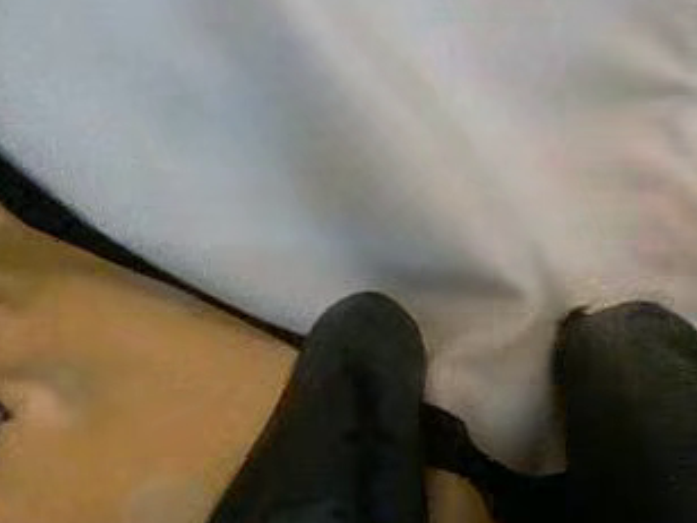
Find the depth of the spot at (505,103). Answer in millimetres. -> 100 mm
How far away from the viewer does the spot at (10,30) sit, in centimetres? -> 10.2 cm
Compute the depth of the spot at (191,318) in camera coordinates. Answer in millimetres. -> 110 mm
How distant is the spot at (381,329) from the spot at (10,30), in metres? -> 0.052 m
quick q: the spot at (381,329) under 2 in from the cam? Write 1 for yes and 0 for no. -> 0
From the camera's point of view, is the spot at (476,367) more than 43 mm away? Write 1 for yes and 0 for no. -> 1
